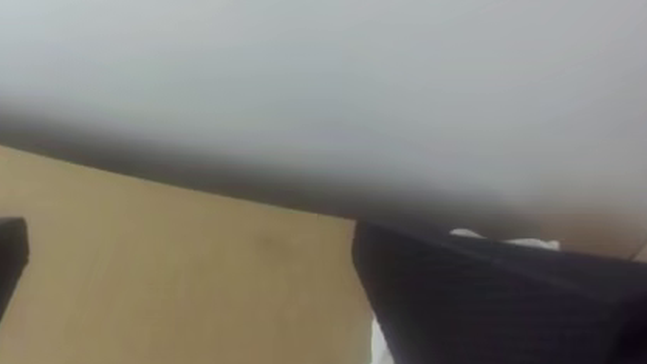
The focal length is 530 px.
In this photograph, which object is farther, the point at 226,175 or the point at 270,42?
the point at 226,175

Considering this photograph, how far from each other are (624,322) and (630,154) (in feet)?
2.150

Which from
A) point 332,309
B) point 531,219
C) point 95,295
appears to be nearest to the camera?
point 95,295

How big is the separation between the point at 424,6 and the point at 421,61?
57 millimetres

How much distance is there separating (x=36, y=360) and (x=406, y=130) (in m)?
0.407

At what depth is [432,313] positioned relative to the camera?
0.290 feet

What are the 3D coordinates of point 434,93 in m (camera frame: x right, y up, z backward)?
(0.112, 0.083, -0.516)

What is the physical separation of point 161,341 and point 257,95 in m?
0.261

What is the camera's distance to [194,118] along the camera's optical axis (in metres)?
0.533

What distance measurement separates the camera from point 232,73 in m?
0.494

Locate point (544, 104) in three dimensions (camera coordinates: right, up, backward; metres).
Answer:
(0.240, 0.072, -0.533)

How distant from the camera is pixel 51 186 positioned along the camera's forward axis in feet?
1.326

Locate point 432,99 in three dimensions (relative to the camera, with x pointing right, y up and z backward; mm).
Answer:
(111, 78, -522)

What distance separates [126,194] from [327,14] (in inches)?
9.14

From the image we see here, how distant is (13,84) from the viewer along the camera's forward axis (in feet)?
1.625

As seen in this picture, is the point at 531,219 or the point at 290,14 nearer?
the point at 290,14

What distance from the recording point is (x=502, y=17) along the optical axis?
1.495 feet

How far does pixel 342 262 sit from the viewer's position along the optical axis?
0.441m

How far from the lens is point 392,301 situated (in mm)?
103

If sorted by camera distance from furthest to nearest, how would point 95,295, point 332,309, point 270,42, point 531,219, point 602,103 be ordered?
point 531,219 > point 602,103 > point 270,42 > point 332,309 > point 95,295

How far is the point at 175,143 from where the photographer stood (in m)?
0.559

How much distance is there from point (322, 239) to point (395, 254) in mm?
353

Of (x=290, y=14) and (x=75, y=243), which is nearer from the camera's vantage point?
(x=75, y=243)
